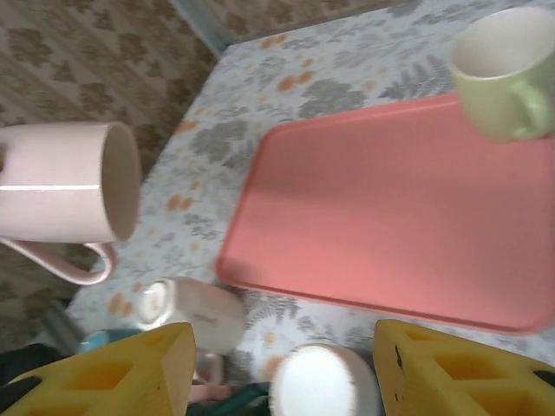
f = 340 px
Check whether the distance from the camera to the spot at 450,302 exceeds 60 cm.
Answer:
no
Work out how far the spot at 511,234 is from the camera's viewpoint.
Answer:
30.3 cm
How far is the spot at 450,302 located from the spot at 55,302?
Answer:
74.9 cm
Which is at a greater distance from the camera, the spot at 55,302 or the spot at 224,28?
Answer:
the spot at 224,28
